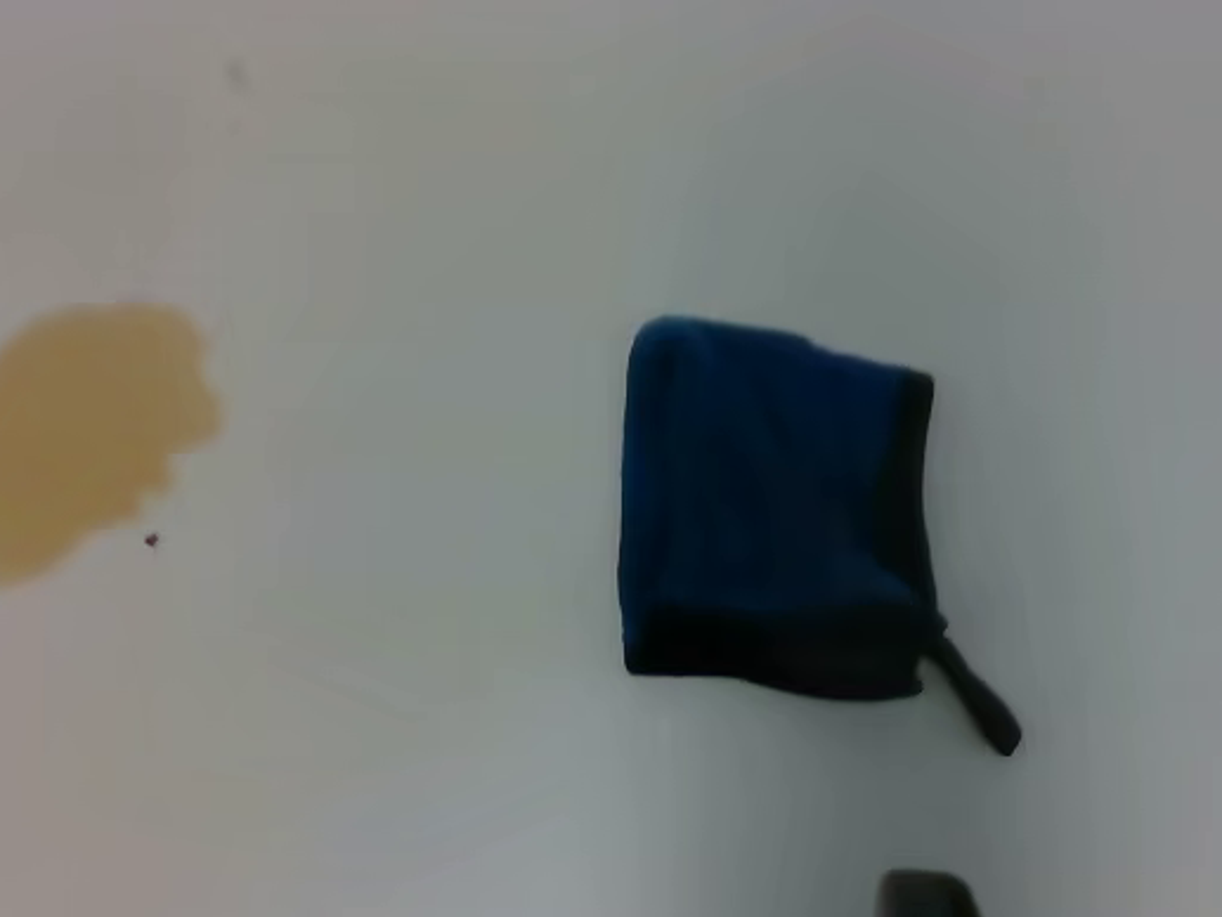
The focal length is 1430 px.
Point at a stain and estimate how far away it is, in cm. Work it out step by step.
Pixel: (83, 407)
Opposite edges: (92, 308), (92, 530)
Size in pixels = 530 - 308 = 222 px
True size ≈ 7.6 cm
Depth = focal length * true size / size in pixels = 1430 * 7.6 / 222 = 49.0 cm
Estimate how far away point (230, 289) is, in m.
0.478
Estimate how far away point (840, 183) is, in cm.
49.9
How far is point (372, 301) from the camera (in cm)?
47.9
